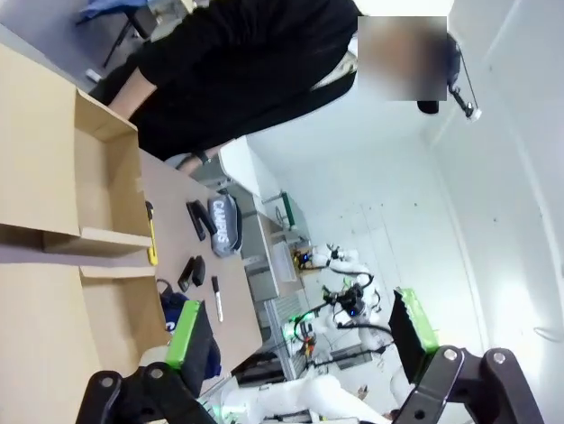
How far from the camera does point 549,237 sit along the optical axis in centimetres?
178.0

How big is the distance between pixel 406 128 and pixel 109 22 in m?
3.028

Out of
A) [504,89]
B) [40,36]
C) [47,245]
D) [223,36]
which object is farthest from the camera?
[504,89]

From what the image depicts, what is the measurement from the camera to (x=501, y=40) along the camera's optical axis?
1.734 meters

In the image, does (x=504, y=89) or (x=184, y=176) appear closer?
(x=184, y=176)

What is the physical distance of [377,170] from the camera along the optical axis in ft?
11.366

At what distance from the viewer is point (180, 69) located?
0.657 metres

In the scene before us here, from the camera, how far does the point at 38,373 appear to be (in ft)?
0.751

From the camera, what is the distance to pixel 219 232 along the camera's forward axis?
1050 millimetres

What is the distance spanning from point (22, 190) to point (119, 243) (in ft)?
0.610

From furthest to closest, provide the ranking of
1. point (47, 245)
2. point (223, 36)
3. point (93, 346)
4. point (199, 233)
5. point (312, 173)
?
1. point (312, 173)
2. point (199, 233)
3. point (223, 36)
4. point (47, 245)
5. point (93, 346)

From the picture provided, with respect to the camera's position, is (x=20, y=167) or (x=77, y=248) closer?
(x=20, y=167)

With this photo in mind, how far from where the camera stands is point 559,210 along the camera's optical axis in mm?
1646

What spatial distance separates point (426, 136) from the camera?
3.465 meters

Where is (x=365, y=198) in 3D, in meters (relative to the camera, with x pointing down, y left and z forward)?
(-0.141, -0.886, 3.401)

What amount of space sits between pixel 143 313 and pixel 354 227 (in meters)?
2.987

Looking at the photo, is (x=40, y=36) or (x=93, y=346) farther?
(x=40, y=36)

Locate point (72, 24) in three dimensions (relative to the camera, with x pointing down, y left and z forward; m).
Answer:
(-1.138, 1.267, 1.452)

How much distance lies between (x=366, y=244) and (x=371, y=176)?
29.30 inches

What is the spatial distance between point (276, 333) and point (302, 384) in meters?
1.080

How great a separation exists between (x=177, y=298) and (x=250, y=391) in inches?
22.33

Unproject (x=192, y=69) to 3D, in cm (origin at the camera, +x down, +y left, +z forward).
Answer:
(-34.9, 21.9, 72.7)

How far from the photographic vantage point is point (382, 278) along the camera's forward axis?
3190 mm
